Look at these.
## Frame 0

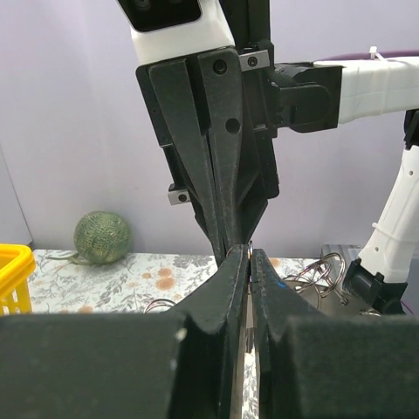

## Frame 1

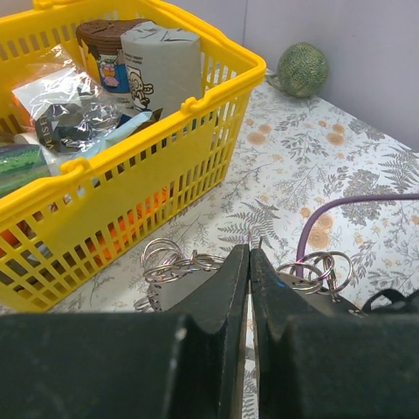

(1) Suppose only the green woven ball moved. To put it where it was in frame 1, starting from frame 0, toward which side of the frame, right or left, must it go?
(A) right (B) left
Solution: A
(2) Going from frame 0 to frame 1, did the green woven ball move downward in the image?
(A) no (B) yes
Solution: A
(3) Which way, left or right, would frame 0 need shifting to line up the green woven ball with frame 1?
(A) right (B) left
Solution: A
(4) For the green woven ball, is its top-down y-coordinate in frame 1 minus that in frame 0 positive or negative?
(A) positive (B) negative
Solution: B
